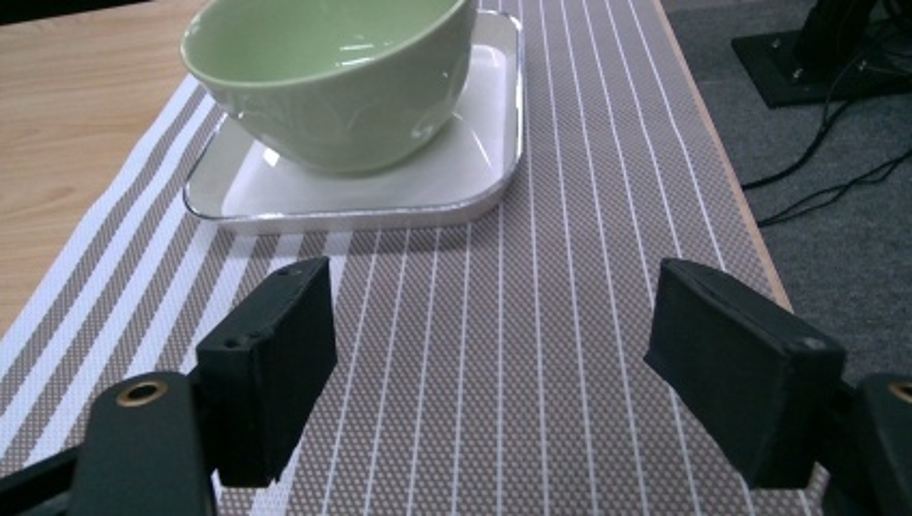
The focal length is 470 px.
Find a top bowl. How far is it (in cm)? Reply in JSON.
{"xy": [334, 74], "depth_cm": 15.2}
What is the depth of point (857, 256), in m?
0.864
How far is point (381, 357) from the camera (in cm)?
16.3
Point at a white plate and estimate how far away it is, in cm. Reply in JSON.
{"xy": [254, 192], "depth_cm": 22.8}
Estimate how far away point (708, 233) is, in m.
0.171
